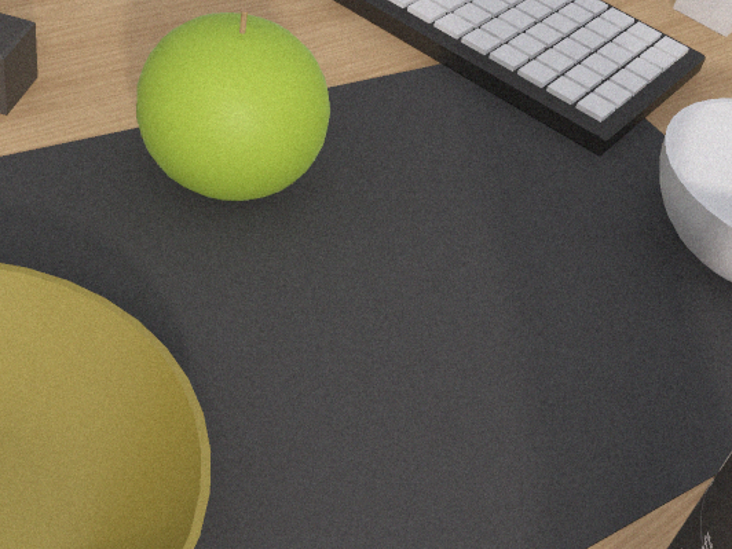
the keyboard at x=486, y=18 distance from lens:
60.7 cm
the point at x=259, y=390 distance from viewpoint:
40.9 cm
the point at x=691, y=383 observed depth:
45.0 cm
distance from camera to the point at x=127, y=490:
35.6 cm
lens-to-point at x=63, y=418 distance:
37.7 cm
the point at x=10, y=524/the point at x=498, y=251 farther from lens:
The point at x=498, y=251
